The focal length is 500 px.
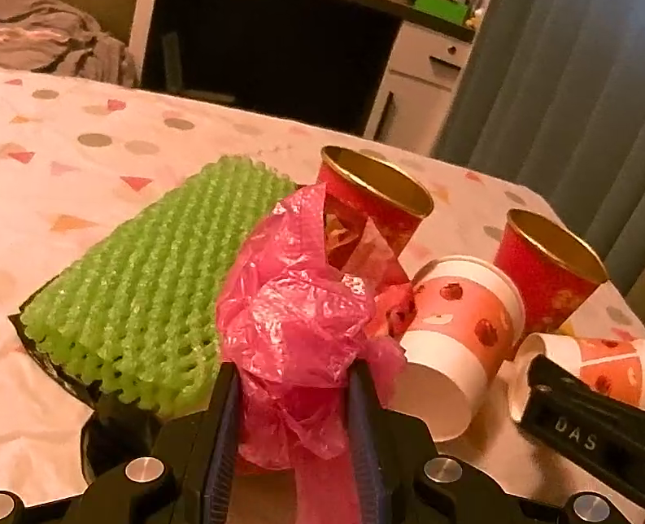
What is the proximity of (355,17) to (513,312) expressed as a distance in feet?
4.211

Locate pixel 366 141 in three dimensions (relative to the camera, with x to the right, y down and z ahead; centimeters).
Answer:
(5.5, -14.7, 59.6)

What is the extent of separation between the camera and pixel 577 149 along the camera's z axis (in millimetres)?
775

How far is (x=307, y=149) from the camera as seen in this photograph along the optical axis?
20.49 inches

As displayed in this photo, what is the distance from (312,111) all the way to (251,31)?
0.329m

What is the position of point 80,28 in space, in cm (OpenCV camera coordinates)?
(-67.6, -66.2, 117.3)

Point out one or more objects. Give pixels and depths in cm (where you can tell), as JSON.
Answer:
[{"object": "crumpled pink plastic bag", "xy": [301, 332], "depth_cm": 11.5}, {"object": "desk", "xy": [285, 47], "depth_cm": 144.0}, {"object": "green foam net", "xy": [154, 291]}]

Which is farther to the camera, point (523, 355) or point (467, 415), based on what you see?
point (523, 355)

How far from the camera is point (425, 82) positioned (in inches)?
51.95

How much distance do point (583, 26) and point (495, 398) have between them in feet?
2.721

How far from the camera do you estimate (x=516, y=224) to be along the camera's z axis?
31.6 cm

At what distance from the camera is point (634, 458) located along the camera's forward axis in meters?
0.139

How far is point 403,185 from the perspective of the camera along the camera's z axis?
30.0 cm

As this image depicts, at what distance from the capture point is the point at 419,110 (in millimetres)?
1364

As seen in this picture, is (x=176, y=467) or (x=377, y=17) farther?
(x=377, y=17)

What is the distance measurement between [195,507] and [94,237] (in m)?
0.266

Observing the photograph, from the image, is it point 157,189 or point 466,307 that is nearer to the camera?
point 466,307

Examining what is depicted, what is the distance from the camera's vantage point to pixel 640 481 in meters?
0.134
